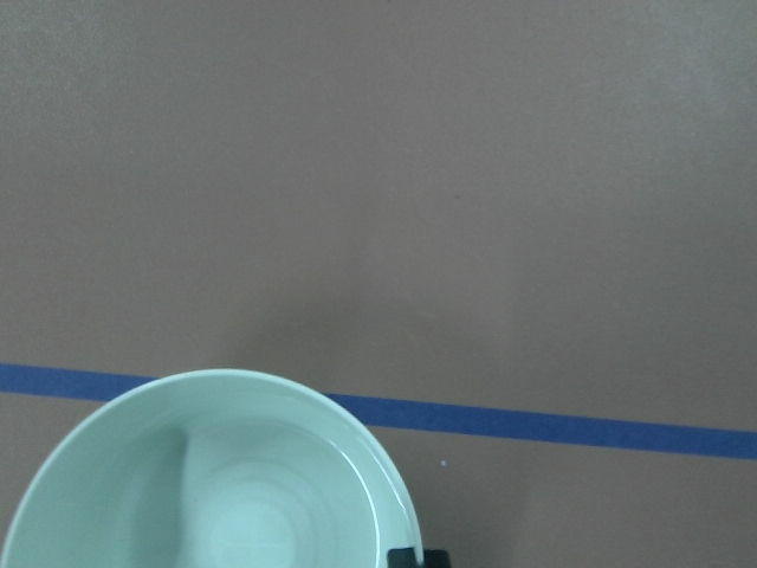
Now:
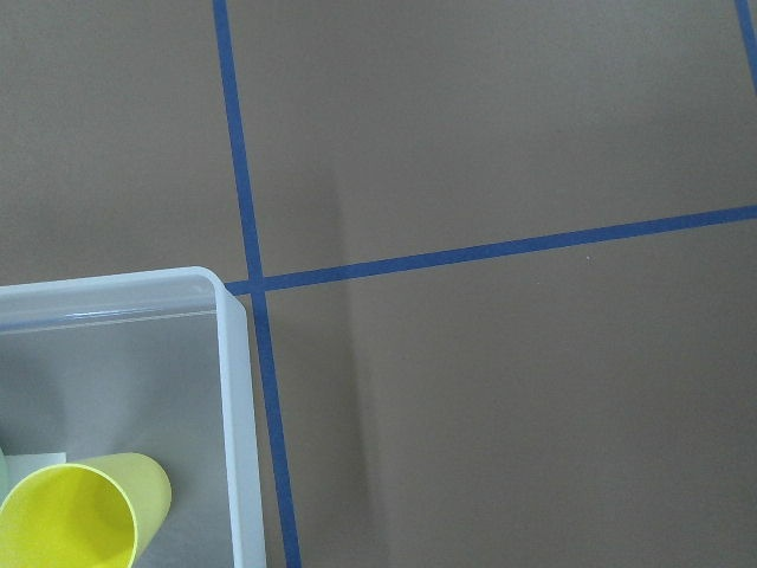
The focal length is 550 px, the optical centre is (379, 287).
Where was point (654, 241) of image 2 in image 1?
[599, 461]
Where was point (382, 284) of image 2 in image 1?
[36, 416]
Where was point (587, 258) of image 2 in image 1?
[455, 463]
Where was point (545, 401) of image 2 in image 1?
out of view
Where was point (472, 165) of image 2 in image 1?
[282, 224]
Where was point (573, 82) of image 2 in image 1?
[520, 113]
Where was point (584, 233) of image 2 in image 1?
[464, 411]
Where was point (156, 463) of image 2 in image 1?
out of view
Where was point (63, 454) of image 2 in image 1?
out of view
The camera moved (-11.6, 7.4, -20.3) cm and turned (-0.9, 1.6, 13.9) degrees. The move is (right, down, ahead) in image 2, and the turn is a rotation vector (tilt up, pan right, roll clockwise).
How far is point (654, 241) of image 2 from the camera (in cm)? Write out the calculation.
Same point in image 1: (599, 461)
Lens distortion: small
Corrected for the turn = (599, 461) rotated by (0.9, -1.6, -13.9) degrees = (614, 395)
Shift in y = 395 - 241 = 154 px
Pixels from centre = 395 - 287 = 108 px
Depth = (focal length · move down - pixels from centre · move ahead) / shift = (550 · 7.4 - 108 · (-20.3)) / 154 = (4070 - (-2192.4)) / 154 = 6262.4 / 154 = 40.7 cm
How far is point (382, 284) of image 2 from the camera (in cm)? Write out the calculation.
Same point in image 1: (36, 416)
Lens distortion: small
Corrected for the turn = (36, 416) rotated by (0.9, -1.6, -13.9) degrees = (57, 490)
Shift in x = 57 - 382 = -325 px
Pixels from centre = 57 - 379 = -322 px
Depth = (focal length · move right - pixels from centre · move ahead) / shift = (550 · (-11.6) - (-322) · (-20.3)) / (-325) = (-6380 - 6536.6) / (-325) = -12916.6 / (-325) = 39.7 cm
